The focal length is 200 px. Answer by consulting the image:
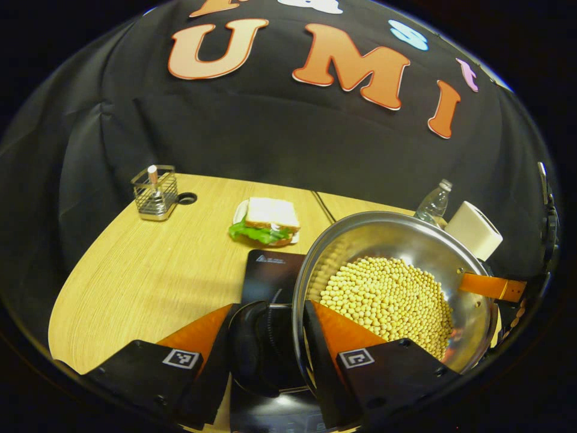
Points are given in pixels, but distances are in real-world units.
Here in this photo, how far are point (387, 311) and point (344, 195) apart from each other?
513 mm

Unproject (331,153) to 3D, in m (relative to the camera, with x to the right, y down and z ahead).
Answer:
(0.128, -0.208, 0.522)

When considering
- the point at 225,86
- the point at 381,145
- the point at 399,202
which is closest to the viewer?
the point at 225,86

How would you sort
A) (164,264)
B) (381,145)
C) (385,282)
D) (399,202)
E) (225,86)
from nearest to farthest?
1. (385,282)
2. (164,264)
3. (225,86)
4. (381,145)
5. (399,202)

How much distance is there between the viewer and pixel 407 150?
0.506 m

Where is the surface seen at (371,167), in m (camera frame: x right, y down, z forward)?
(0.265, -0.176, 0.554)

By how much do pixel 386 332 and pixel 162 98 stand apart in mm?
716

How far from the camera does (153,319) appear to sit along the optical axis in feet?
0.533

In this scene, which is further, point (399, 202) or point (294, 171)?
point (399, 202)

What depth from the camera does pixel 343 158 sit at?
53.5cm

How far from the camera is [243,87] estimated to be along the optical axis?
37.4cm

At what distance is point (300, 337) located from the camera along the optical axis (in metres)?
0.094

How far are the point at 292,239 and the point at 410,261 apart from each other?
209 millimetres

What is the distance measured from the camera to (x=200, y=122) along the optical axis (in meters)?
0.429

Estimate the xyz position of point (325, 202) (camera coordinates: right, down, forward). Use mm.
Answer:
(101, -42, 513)

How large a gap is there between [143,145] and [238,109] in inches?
13.69

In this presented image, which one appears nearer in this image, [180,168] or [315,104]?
[315,104]

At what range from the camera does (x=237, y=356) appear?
7.1 cm

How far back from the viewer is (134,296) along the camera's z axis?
0.580 feet

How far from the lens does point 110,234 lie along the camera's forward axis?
24.3cm

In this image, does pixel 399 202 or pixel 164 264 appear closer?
pixel 164 264

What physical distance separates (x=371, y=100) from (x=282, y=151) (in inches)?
12.52

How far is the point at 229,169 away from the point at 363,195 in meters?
0.452
